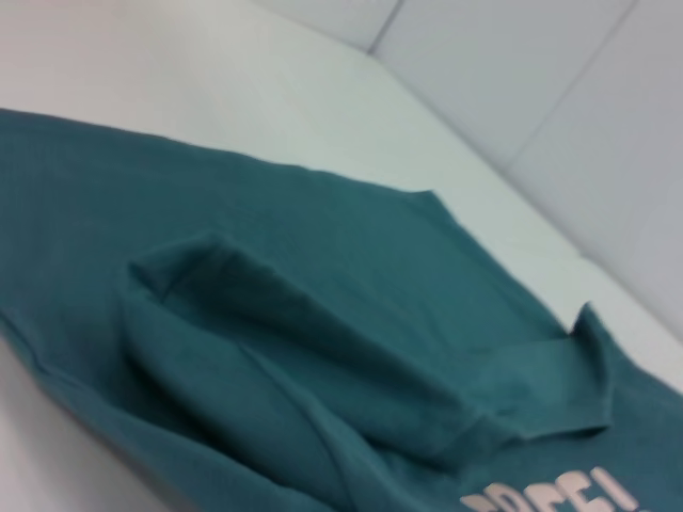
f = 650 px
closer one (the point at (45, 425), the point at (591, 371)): The point at (45, 425).
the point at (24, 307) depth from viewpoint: 29.0 cm.
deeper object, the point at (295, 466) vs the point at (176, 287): The point at (176, 287).
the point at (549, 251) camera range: 85.1 cm.
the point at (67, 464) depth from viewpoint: 24.8 cm.
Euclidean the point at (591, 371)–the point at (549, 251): 32.5 cm.
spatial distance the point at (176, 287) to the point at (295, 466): 12.3 cm.
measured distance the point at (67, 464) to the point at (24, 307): 7.9 cm.
